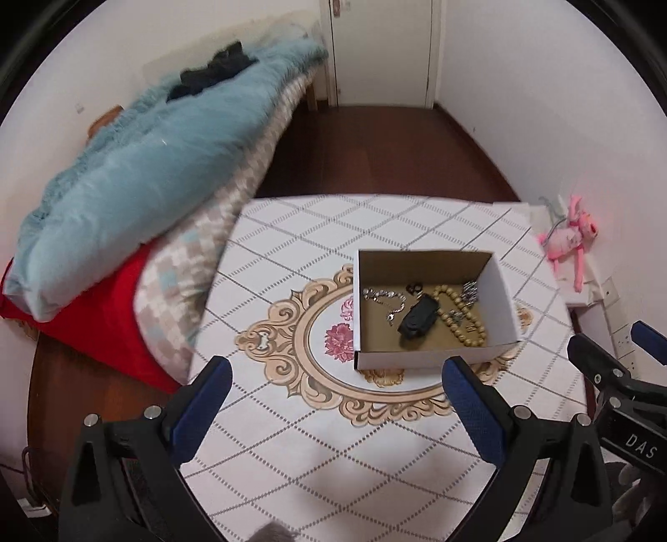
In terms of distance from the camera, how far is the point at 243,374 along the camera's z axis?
282 millimetres

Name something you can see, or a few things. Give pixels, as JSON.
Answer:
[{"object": "silver chain", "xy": [384, 297]}]

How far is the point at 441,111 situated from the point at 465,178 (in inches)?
40.29

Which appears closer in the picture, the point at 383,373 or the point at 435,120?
the point at 383,373

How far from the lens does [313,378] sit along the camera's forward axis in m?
0.278

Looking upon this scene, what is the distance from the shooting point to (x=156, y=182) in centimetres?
31.8

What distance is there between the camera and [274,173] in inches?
49.86

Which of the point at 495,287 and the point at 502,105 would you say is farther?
the point at 502,105

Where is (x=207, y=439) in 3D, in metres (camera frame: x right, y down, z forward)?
(-0.153, 0.187, 0.235)

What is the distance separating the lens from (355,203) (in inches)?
16.97

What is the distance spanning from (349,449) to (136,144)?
605mm

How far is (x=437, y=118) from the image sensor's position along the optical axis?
1.688 metres

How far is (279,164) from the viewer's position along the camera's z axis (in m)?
1.315

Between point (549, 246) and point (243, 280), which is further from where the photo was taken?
point (549, 246)

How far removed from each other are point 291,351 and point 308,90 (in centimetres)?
211.3

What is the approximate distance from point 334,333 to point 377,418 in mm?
114

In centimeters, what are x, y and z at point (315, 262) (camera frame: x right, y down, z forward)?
(-2.9, -2.9, 36.6)

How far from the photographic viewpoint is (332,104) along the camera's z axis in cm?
182.8
